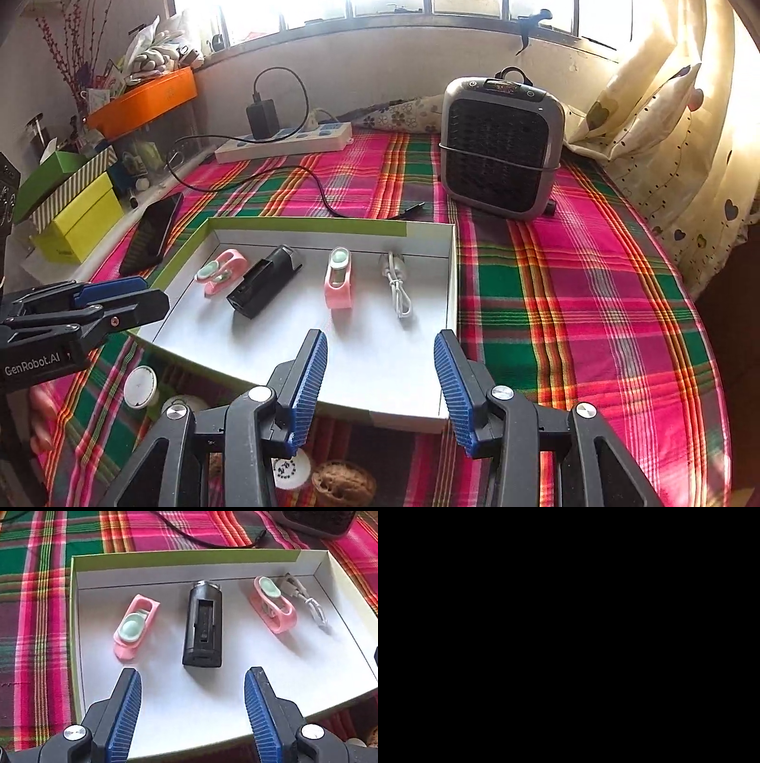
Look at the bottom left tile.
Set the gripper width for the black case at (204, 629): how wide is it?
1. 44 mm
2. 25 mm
2
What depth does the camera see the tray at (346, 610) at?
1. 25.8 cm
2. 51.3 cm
1
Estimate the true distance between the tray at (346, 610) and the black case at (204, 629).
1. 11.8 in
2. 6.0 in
2
